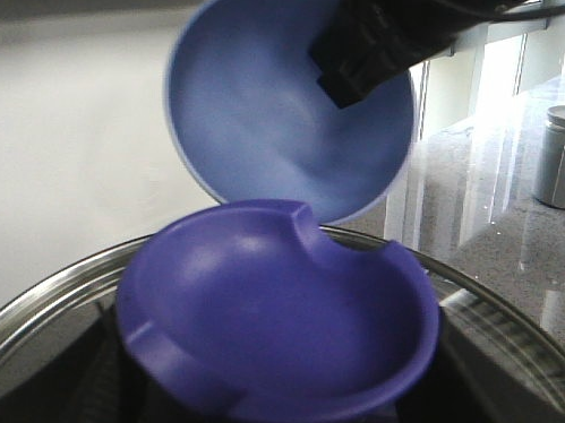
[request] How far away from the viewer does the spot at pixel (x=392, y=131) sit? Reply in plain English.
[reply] 338 mm.
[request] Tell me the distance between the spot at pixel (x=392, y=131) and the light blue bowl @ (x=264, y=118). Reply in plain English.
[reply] Looks like 81 mm.
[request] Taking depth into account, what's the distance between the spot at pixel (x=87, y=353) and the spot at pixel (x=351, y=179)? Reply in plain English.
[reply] Around 261 mm.
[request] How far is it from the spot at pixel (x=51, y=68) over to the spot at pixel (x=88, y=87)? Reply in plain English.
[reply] approx 38 mm
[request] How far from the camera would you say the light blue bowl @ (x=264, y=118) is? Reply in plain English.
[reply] 353 mm from the camera.
